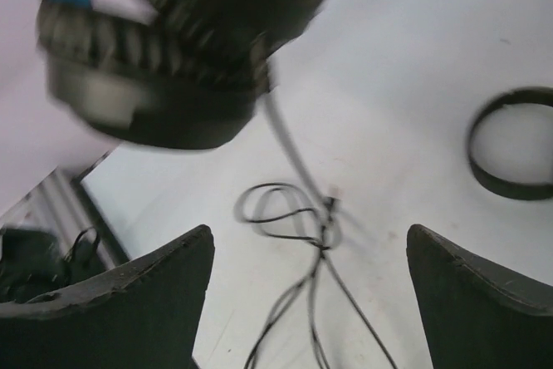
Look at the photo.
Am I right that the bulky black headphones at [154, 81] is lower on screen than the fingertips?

No

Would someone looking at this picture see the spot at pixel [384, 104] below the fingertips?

No

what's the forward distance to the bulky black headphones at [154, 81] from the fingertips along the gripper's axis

About 46 millimeters

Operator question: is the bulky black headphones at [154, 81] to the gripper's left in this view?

Yes

